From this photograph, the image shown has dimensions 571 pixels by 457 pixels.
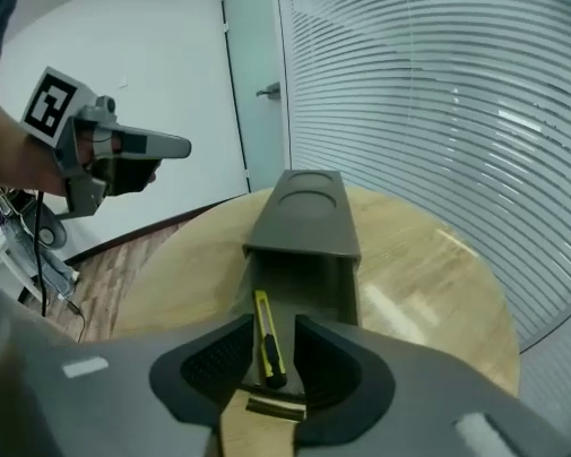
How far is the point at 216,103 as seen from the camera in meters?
1.228

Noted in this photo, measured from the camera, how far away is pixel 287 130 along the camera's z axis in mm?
754

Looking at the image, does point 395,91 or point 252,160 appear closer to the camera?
point 395,91

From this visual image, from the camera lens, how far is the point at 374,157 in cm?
45.6

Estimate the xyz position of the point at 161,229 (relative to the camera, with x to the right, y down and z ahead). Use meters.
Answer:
(-1.345, 0.001, 1.587)

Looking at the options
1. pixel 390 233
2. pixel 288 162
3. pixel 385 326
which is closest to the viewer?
pixel 385 326

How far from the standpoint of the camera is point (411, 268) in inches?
8.95

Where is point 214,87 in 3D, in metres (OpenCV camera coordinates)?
(-0.584, -1.205, 1.142)

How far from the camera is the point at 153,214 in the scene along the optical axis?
58.59 inches

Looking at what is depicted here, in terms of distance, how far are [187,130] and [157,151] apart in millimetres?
1532

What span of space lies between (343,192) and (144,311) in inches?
12.57

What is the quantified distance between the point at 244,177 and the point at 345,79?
4.827 feet

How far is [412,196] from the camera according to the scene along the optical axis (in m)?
0.397

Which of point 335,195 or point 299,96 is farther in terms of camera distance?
point 299,96

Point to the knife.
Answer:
(268, 347)

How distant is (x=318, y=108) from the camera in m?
0.557

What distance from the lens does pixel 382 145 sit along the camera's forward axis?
1.373ft

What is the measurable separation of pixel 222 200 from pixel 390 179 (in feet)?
5.508
